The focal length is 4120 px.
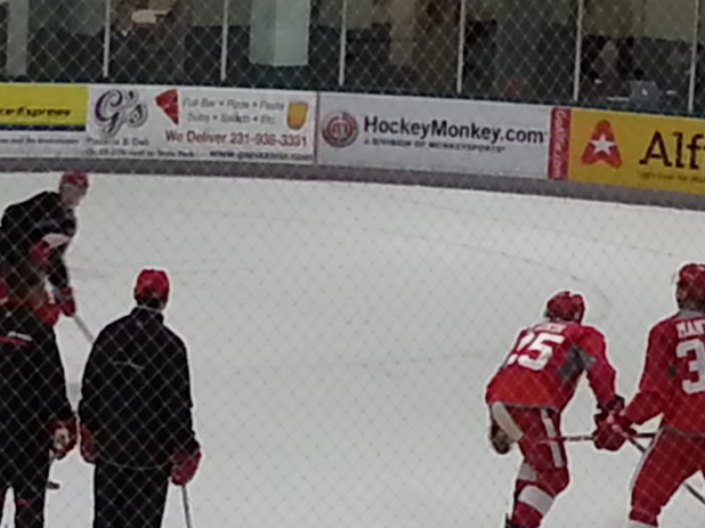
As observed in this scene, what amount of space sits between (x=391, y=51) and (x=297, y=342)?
11.2 m

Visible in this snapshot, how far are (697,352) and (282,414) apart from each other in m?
4.33

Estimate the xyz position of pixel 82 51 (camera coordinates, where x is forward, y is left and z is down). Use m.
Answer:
(29.06, 1.90, -1.50)

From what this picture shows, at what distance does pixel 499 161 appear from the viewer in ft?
96.8

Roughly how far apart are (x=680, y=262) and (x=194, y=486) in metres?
9.98

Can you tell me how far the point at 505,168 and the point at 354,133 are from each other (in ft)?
3.67

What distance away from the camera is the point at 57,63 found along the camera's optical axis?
95.1 ft

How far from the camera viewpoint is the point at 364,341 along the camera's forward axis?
64.4ft

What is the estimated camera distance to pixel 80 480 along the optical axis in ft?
49.4

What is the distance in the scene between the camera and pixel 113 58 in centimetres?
2919

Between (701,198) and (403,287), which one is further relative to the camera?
(701,198)

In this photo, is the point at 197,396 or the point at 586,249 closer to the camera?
the point at 197,396

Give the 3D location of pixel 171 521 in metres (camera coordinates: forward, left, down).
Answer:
(14.21, 0.62, 0.89)

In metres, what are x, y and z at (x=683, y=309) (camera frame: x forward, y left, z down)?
(13.15, -1.06, 0.15)

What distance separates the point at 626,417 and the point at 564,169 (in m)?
16.3

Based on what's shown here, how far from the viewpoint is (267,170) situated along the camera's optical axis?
29388 millimetres

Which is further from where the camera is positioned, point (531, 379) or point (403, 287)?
point (403, 287)

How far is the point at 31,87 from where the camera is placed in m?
28.4

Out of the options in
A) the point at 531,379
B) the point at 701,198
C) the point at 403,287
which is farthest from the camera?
the point at 701,198

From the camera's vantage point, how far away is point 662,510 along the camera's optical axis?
14.0 metres

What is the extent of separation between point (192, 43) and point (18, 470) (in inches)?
673

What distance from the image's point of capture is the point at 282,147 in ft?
96.8

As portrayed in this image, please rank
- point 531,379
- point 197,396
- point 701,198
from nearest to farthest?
point 531,379 < point 197,396 < point 701,198
